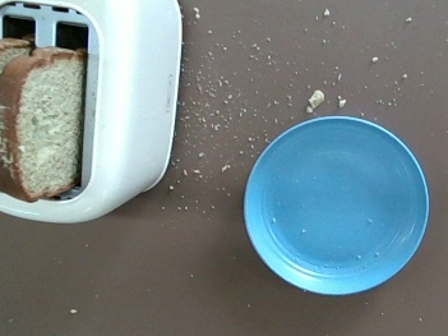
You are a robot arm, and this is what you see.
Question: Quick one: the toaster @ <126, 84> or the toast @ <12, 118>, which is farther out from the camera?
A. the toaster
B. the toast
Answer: A

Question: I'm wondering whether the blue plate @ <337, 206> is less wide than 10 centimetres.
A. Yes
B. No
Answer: B

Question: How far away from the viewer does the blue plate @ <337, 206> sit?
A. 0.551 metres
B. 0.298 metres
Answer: A

